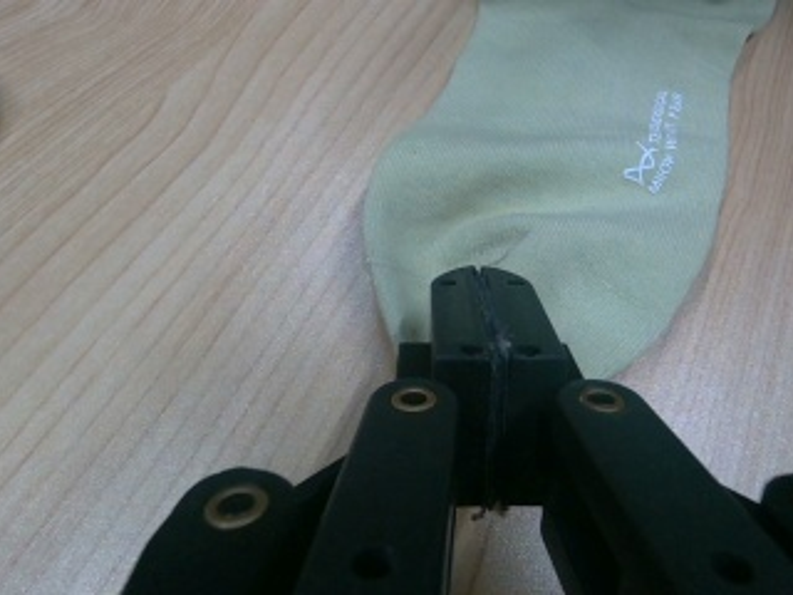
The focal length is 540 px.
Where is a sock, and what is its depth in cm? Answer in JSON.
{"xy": [551, 179], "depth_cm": 12.2}
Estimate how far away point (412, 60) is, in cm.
15.9
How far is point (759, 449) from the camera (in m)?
0.104
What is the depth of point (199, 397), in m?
0.107
